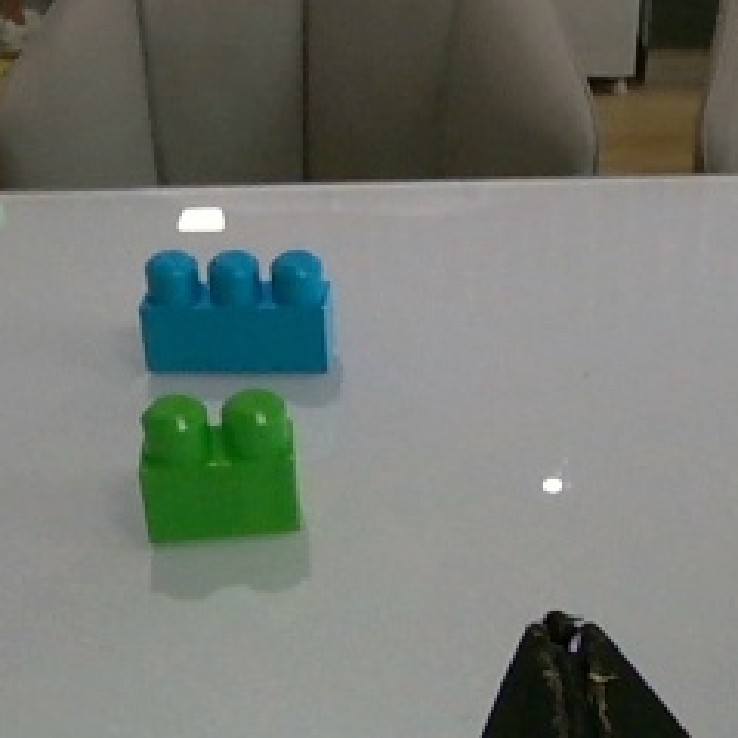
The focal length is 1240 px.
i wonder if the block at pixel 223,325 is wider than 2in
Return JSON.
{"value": true}
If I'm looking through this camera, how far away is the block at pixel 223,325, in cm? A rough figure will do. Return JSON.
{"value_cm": 62}
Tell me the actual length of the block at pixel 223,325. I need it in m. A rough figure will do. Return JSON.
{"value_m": 0.10}
